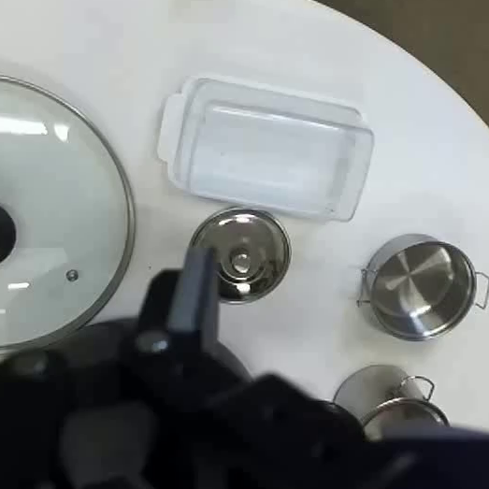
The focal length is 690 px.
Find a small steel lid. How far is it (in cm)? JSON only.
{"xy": [241, 251], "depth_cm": 59.1}
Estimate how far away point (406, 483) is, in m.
0.078
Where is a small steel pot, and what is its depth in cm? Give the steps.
Position in the image: (417, 288)
Edges: (363, 270), (471, 306)
Size in the image = sqrt((471 - 363)^2 + (306 - 270)^2) = 114 px
Physical size ≈ 9.5 cm
Depth = focal length * physical size / size in the image = 690 * 9.5 / 114 = 57.5 cm
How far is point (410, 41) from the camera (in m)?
1.318
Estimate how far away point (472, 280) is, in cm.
57.4
